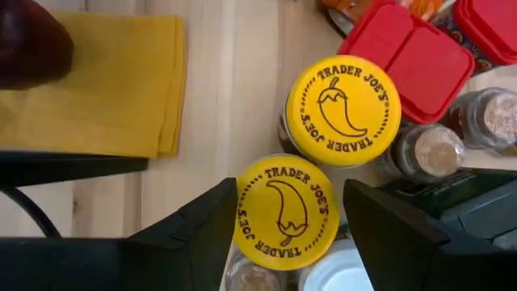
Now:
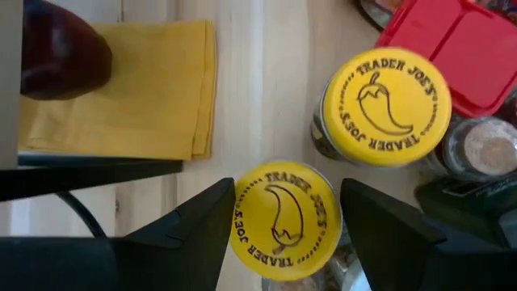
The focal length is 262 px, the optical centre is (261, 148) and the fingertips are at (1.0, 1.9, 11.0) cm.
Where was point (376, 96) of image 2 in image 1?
[335, 100]
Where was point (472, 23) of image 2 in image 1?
[422, 37]
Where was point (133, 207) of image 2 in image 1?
[93, 206]
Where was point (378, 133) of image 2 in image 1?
[336, 135]
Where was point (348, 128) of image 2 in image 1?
[308, 130]
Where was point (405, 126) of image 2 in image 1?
[360, 129]
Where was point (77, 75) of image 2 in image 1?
[34, 64]
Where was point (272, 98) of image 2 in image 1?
[240, 98]
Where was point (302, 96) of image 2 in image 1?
[270, 97]
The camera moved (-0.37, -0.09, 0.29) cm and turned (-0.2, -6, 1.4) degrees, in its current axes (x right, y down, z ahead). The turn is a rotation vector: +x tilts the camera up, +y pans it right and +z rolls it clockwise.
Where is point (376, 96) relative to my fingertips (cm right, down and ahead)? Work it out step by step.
Match in image 1: (335, 100)
Lens distortion: small
Corrected for the turn = (335, 100) rotated by (0.2, 6, -1.4) degrees = (364, 95)
Shift in x = 364 - 376 = -12 px
Pixels from centre = 364 - 261 = 103 px
Depth = (focal length * move right - pixels from centre * move ahead) / shift = (262 * (-0.37) - 103 * 0.29) / (-12) = (-96.94 - 29.87) / (-12) = -126.81 / (-12) = 10.6 cm
Right of the camera = (x - centre x) * depth / focal length = (376 - 261) * 10.6 / 262 = 4.7 cm
Down from the camera = (y - centre y) * depth / focal length = (96 - 148) * 10.6 / 262 = -2.1 cm
Offset = (right, down, depth) - fingertips = (4.7, -2.1, 10.6) - (1.0, 1.9, 11.0) = (3.7, -4.0, -0.4) cm
Between the fingers? no
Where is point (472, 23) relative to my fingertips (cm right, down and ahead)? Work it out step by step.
Match in image 1: (422, 37)
Lens distortion: small
Corrected for the turn = (422, 37) rotated by (0.2, 6, -1.4) degrees = (460, 23)
Shift in x = 460 - 472 = -12 px
Pixels from centre = 460 - 261 = 199 px
Depth = (focal length * move right - pixels from centre * move ahead) / shift = (262 * (-0.37) - 199 * 0.29) / (-12) = (-96.94 - 57.71) / (-12) = -154.65 / (-12) = 12.9 cm
Right of the camera ≈ 10.5 cm
Down from the camera ≈ -6.3 cm
Offset = (right, down, depth) - fingertips = (10.5, -6.3, 12.9) - (1.0, 1.9, 11.0) = (9.5, -8.2, 1.9) cm
Between the fingers? no
